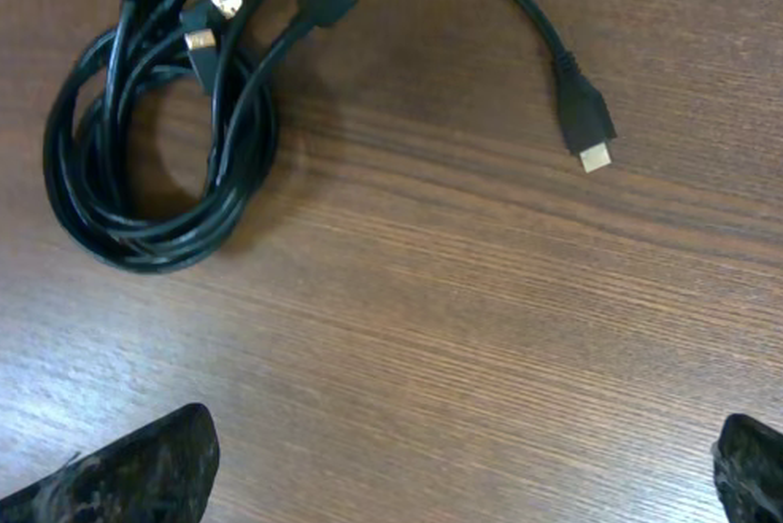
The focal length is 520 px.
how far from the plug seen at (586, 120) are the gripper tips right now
Approximately 0.163 meters.
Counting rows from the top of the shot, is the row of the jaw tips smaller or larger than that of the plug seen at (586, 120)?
Larger.
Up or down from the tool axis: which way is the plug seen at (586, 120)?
Up.
